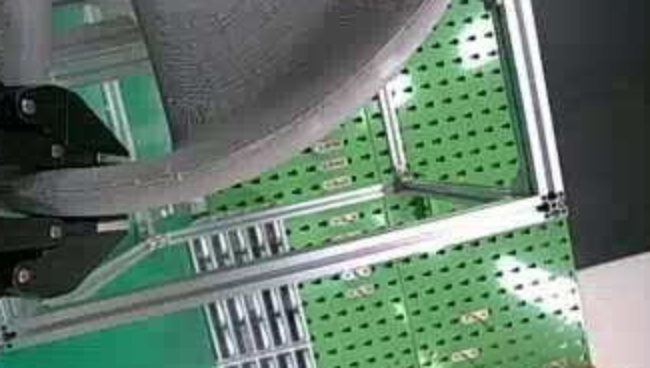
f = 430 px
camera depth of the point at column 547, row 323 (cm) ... 125
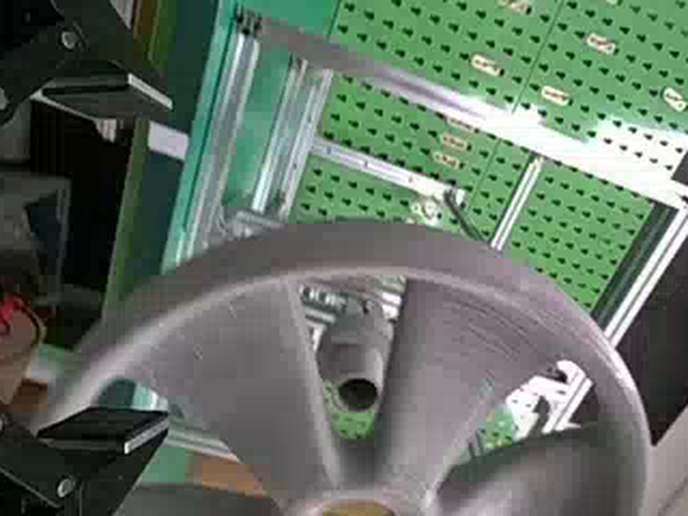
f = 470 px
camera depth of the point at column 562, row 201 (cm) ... 125
